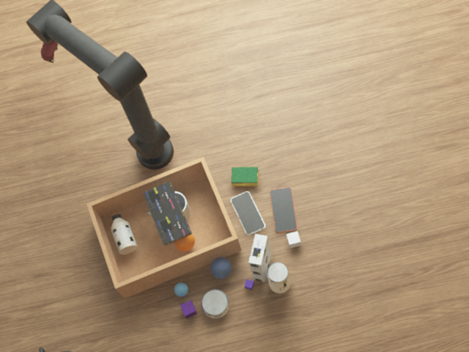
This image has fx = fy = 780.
Operator: Estimate the distance from the camera to the block @ (188, 309). (in feet)
Robot: 7.9ft
Operator: distance from the bottle @ (122, 235) to the box @ (167, 213)? (in feet)
Robot: 0.6ft
Operator: From the camera, how far is the bottle @ (122, 235)? (in feet)
Robot: 8.2ft
